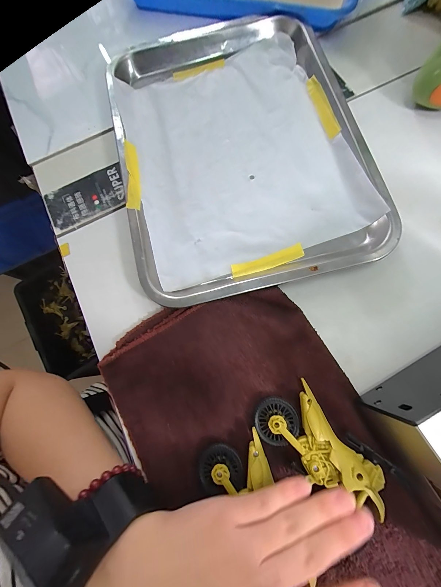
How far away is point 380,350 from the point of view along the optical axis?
0.230 m

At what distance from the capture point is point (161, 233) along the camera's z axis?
0.264m

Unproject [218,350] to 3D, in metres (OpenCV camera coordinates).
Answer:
(-0.002, 0.055, 0.232)

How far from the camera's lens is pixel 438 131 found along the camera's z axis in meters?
0.281

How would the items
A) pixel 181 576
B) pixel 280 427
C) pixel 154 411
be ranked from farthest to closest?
pixel 154 411 > pixel 280 427 > pixel 181 576

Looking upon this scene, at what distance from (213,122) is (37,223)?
1.998ft

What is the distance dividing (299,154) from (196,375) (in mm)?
271

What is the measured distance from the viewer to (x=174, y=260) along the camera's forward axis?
255mm

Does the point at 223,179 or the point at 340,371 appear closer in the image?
the point at 340,371

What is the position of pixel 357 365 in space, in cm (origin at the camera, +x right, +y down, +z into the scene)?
(12.9, 6.8, 22.9)

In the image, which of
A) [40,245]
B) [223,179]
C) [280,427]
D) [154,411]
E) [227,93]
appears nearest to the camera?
[280,427]

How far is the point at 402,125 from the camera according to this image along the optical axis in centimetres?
28.4

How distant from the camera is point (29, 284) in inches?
33.69

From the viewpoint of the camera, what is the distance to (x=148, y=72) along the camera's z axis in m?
0.304

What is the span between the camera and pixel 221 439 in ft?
0.699

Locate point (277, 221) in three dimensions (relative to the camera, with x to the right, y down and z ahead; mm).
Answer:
(62, -78, 263)

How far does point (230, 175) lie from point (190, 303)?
0.157 m

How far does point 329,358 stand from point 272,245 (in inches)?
4.90

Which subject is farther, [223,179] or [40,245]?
[40,245]

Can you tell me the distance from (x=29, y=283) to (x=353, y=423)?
1030 millimetres

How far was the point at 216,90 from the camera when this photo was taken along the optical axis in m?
0.308

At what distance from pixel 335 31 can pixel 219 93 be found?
18.7 centimetres

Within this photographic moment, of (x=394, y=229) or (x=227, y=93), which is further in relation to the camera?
(x=227, y=93)
